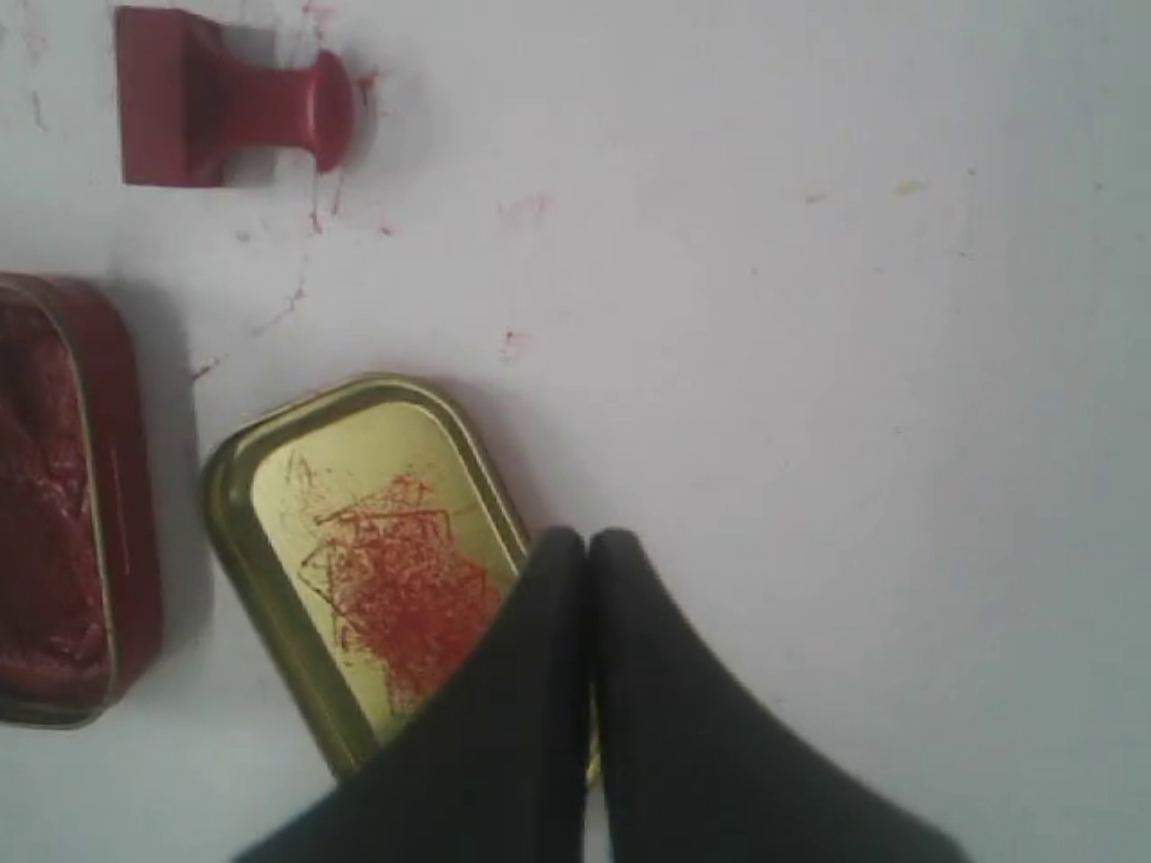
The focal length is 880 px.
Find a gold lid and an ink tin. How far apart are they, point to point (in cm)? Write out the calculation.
Gold lid: at (342, 504), depth ≈ 24.5 cm
Ink tin: at (135, 540), depth ≈ 25.3 cm
Difference across the image ≈ 6.1 cm
Depth difference = 25.3 - 24.5 = 0.8 cm
Straight-line distance = sqrt(difference across the image^2 + depth difference^2) = sqrt(6.1^2 + 0.8^2) = 6.2 cm
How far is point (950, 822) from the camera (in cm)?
23.6
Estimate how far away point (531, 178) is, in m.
0.22
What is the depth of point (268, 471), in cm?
24.7
